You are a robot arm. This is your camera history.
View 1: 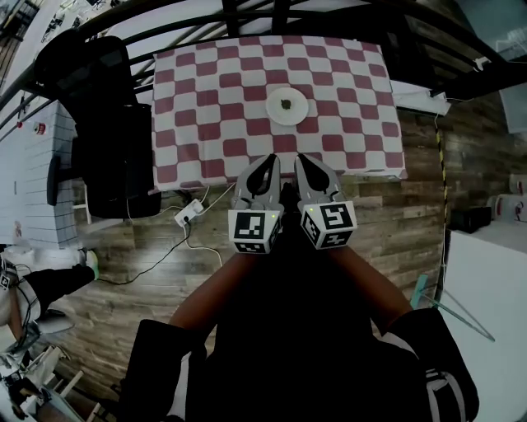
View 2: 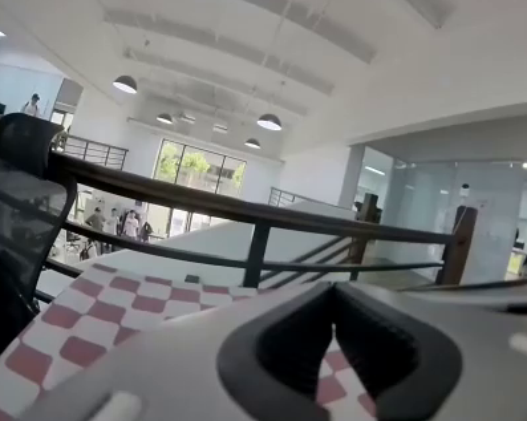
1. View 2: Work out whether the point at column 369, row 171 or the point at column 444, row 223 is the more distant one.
The point at column 369, row 171
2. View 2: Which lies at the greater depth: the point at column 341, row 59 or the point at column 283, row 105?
The point at column 283, row 105
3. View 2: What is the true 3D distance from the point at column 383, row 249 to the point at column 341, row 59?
Roughly 13.2 ft
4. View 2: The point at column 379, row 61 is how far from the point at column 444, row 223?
Roughly 10.8 ft
